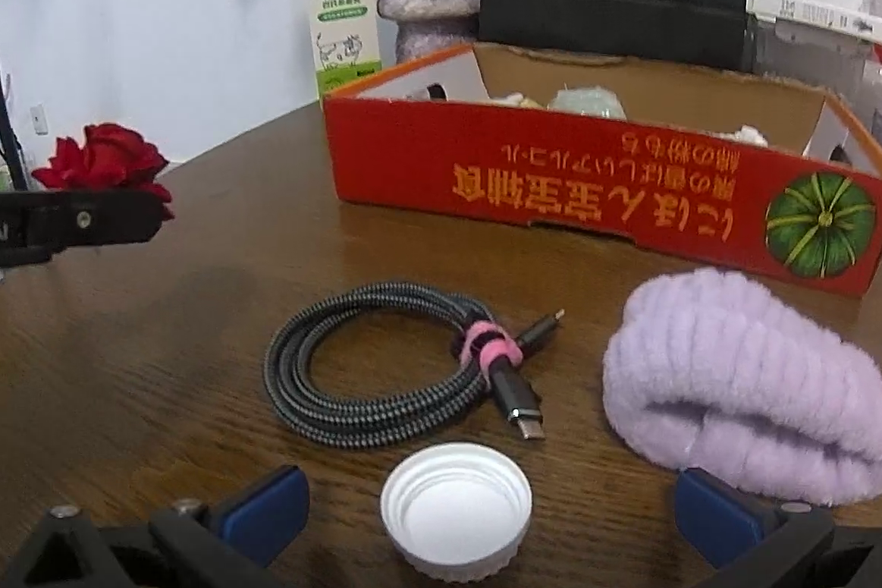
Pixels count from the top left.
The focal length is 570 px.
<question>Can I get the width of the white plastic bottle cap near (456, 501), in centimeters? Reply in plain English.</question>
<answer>Edge to edge, the white plastic bottle cap near (456, 501) spans 4.1 centimeters.</answer>
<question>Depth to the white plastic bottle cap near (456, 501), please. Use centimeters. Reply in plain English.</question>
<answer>The range from the camera to the white plastic bottle cap near (456, 501) is 15.0 centimeters.</answer>
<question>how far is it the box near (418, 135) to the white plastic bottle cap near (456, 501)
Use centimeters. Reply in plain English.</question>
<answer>The estimated distance from the white plastic bottle cap near (456, 501) to the box near (418, 135) is 22.1 centimeters.</answer>
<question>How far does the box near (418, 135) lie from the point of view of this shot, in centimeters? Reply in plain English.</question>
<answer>The box near (418, 135) appears at a camera distance of 30.1 centimeters.</answer>
